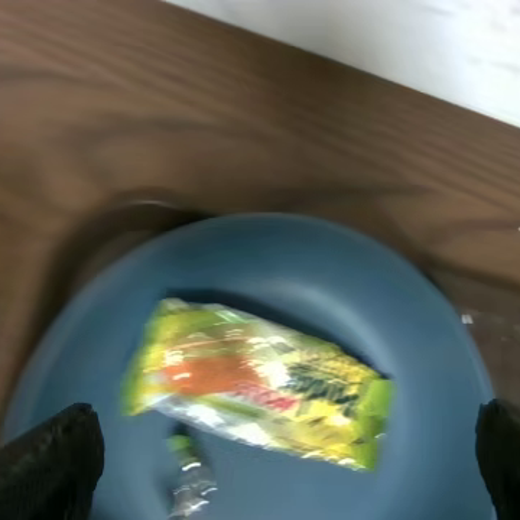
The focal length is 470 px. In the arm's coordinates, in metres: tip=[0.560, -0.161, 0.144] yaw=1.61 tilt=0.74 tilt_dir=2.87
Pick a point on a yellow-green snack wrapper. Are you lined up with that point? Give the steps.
Yellow-green snack wrapper: at (260, 383)
Going straight down, the gripper lands at: (210, 398)
Gap right in the image ≈ 0.022 m
Gap up in the image ≈ 0.006 m
Image right, in the arm's axes = (cos(yaw), sin(yaw)) = (cos(1.61), sin(1.61)) = (-0.039, 0.999)
Image up, in the arm's axes = (-sin(yaw), cos(yaw)) = (-0.999, -0.039)
Move = gap right · image right + gap up · image up = 0.022 · (-0.039, 0.999) + 0.006 · (-0.999, -0.039) = (-0.007, 0.022) m
Target = tip + move = (0.560, -0.161) + (-0.007, 0.022) = (0.553, -0.139) m
Length of the move = √((-0.007)² + 0.022²) = 0.023 m
Lined up (within 0.02 m)? 0.023 ≥ 0.02, so no
